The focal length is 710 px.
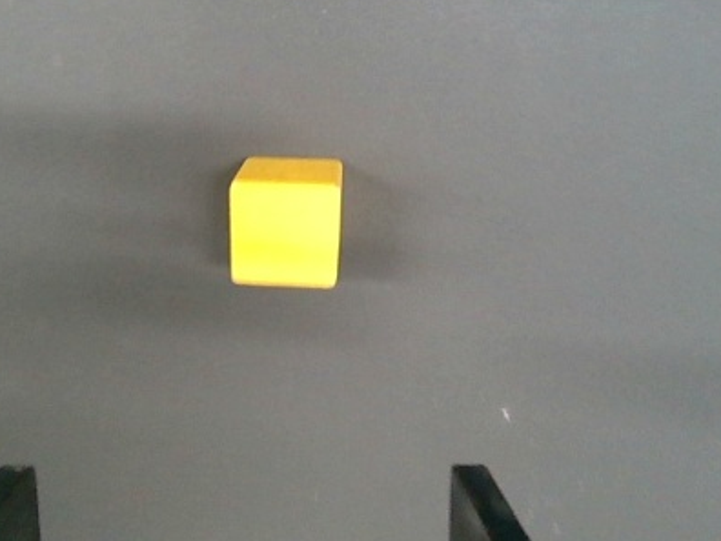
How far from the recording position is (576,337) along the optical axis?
1.300 ft

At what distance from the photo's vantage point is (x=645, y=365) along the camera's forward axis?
403 mm

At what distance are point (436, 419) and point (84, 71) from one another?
0.887ft

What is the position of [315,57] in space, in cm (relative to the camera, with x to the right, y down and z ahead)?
(-2.2, -10.4, 33.8)

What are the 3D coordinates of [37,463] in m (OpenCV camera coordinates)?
(-0.203, 0.122, 0.426)

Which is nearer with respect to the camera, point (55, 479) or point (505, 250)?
point (505, 250)

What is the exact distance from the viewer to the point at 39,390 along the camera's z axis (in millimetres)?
406

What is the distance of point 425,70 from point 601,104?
0.086 m

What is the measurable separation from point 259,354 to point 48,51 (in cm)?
19.7

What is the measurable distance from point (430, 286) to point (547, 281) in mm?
60

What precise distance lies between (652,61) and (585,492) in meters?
0.246

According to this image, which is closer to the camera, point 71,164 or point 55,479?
point 71,164

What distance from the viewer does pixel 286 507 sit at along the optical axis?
0.439 meters

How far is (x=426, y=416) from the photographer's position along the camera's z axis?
16.31 inches

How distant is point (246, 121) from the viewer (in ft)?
1.144

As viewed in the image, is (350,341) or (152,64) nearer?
(152,64)

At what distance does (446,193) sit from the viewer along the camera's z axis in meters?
0.365

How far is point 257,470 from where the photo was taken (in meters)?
0.428

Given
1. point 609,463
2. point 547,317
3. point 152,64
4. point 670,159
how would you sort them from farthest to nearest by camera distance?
1. point 609,463
2. point 547,317
3. point 670,159
4. point 152,64

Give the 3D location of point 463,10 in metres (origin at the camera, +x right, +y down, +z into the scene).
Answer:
(0.047, -0.122, 0.331)

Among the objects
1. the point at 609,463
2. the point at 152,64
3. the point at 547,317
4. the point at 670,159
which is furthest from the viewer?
the point at 609,463

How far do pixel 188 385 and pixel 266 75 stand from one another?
7.23 inches

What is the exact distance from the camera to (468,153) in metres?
0.357
